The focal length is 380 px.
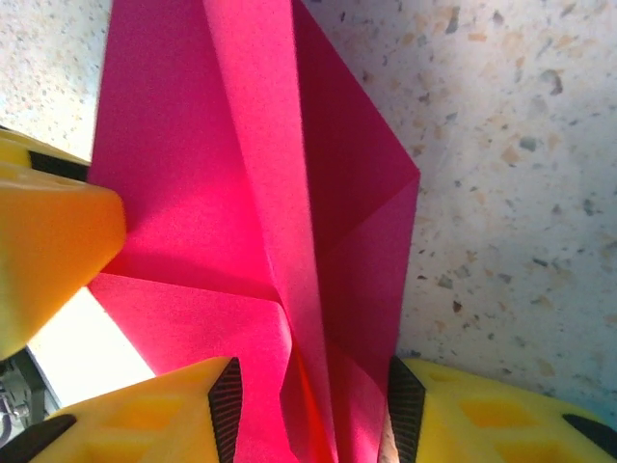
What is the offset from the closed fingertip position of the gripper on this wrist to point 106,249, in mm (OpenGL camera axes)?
(-53, 31, -2)

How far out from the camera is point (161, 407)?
0.223ft

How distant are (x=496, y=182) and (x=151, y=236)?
9.5 cm

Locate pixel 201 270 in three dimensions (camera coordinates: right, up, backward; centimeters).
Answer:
(-3.3, -1.1, -11.5)

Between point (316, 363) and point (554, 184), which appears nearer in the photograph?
point (554, 184)

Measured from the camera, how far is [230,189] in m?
0.108

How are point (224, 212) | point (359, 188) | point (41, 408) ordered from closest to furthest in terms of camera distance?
point (359, 188) < point (224, 212) < point (41, 408)

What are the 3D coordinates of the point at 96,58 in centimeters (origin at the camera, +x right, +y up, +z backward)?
(-9.1, 7.5, -15.9)

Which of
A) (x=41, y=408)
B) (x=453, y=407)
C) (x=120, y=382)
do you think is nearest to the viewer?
(x=453, y=407)

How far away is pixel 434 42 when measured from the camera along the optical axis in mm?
75

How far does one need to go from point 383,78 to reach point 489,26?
2.2 centimetres

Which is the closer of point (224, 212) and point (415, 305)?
point (415, 305)

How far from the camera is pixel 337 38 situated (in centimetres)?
8.7

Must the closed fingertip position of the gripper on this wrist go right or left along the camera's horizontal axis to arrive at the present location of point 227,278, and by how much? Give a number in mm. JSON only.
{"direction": "left", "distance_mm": 26}

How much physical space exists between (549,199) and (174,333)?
0.113 metres

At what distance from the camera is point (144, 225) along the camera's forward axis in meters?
0.114

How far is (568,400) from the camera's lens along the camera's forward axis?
0.071m

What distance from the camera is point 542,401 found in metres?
0.065

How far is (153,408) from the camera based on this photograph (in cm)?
6.8

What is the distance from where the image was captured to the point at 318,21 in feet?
0.295

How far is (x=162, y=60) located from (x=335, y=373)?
9.5 cm

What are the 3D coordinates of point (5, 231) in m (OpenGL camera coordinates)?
(-0.055, 0.001, -0.067)

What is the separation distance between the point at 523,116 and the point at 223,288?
0.089 metres

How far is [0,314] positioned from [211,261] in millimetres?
53

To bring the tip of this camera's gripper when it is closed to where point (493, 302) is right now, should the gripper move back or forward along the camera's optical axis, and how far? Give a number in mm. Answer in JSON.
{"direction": "back", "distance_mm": 17}

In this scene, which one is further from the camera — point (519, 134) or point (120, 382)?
point (120, 382)

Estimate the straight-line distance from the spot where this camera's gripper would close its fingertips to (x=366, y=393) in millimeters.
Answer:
14
